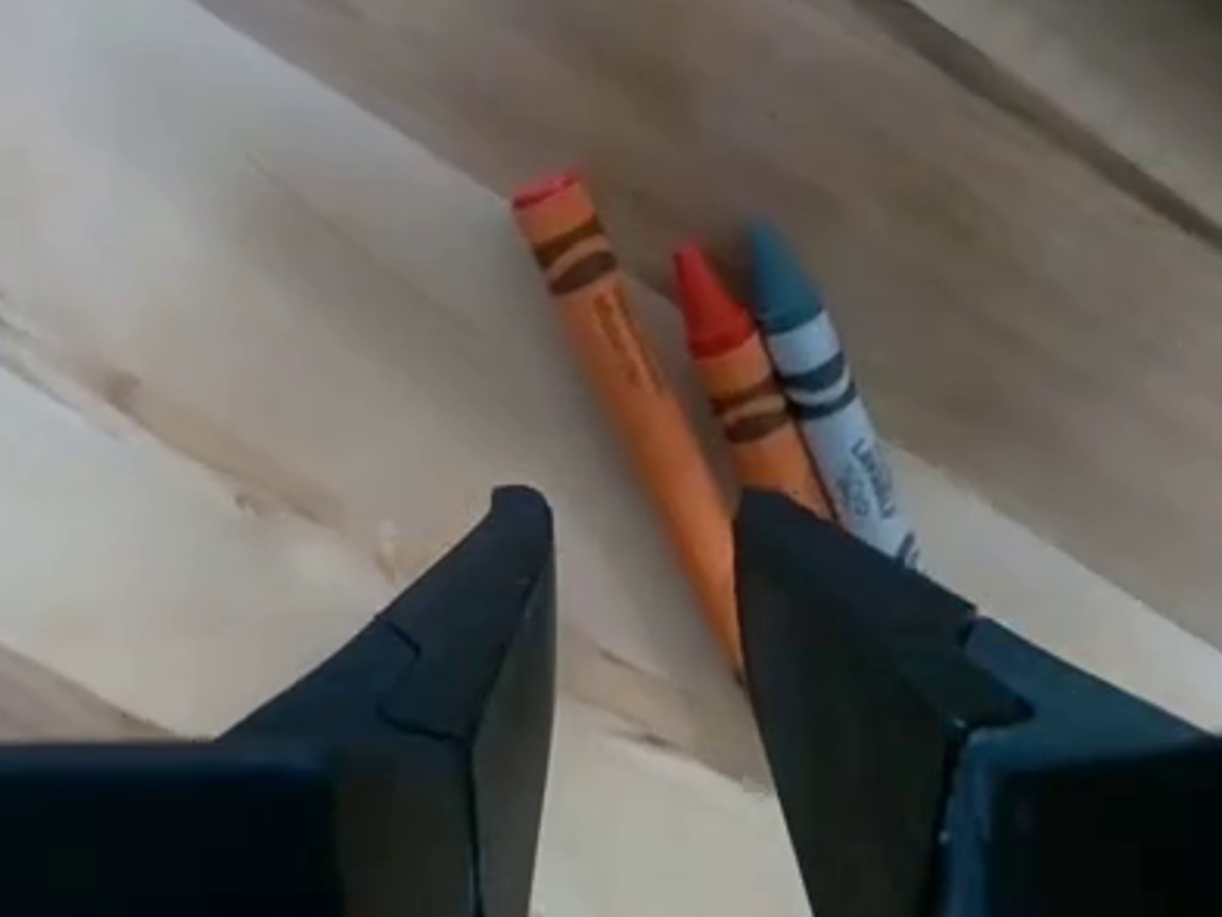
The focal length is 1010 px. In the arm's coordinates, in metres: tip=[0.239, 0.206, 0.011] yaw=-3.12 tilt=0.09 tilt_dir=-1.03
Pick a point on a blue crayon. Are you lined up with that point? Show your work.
Blue crayon: pixel (803, 343)
Spot straight below the gripper: (656, 472)
Gap right in the image: about 0.017 m
Gap up in the image: about 0.016 m
Image right, in the arm's axes = (cos(yaw), sin(yaw)) = (cos(-3.12), sin(-3.12)) = (-1.000, -0.022)
Image up, in the arm's axes = (-sin(yaw), cos(yaw)) = (0.022, -1.000)
Move = gap right * image right + gap up * image up = 0.017 * (-1.000, -0.022) + 0.016 * (0.022, -1.000) = (-0.017, -0.016) m
Goal = tip + move = (0.239, 0.206) + (-0.017, -0.016) = (0.222, 0.190) m
Length of the move = sqrt((-0.017)^2 + (-0.016)^2) = 0.023 m
Lined up (within 0.02 m)? 0.023 >= 0.02, so no
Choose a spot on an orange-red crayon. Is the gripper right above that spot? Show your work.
Orange-red crayon: pixel (555, 206)
Spot straight below the gripper: (656, 472)
Gap right in the image: about -0.012 m
Gap up in the image: about 0.032 m
Image right, in the arm's axes = (cos(yaw), sin(yaw)) = (cos(-3.12), sin(-3.12)) = (-1.000, -0.022)
Image up, in the arm's axes = (-sin(yaw), cos(yaw)) = (0.022, -1.000)
Move = gap right * image right + gap up * image up = -0.012 * (-1.000, -0.022) + 0.032 * (0.022, -1.000) = (0.013, -0.032) m
Goal = tip + move = (0.239, 0.206) + (0.013, -0.032) = (0.252, 0.174) m
Length of the move = sqrt(0.013^2 + (-0.032)^2) = 0.035 m
Lined up (within 0.02 m)? 0.035 >= 0.02, so no
